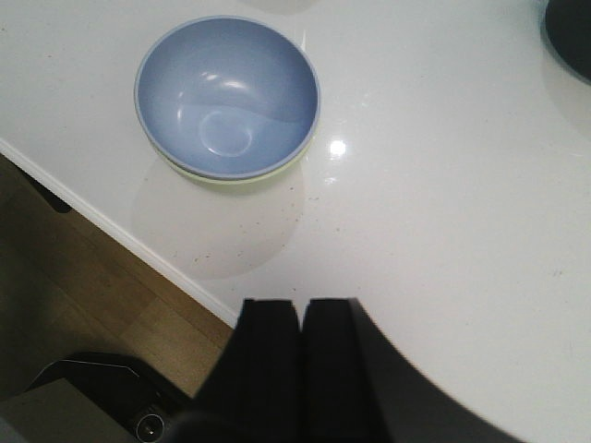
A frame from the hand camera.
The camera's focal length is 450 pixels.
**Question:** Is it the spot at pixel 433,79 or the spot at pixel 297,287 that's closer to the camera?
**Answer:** the spot at pixel 297,287

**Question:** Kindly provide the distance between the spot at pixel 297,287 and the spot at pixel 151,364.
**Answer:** ~0.864 m

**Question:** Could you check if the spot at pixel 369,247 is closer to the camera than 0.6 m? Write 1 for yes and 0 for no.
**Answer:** 1

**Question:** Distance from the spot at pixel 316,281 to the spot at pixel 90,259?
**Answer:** About 0.997 m, straight-line.

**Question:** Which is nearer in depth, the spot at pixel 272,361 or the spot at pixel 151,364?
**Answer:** The spot at pixel 272,361 is in front.

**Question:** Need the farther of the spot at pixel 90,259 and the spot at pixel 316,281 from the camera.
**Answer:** the spot at pixel 90,259

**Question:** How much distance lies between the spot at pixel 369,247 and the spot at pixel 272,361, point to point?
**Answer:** I get 0.285 m.

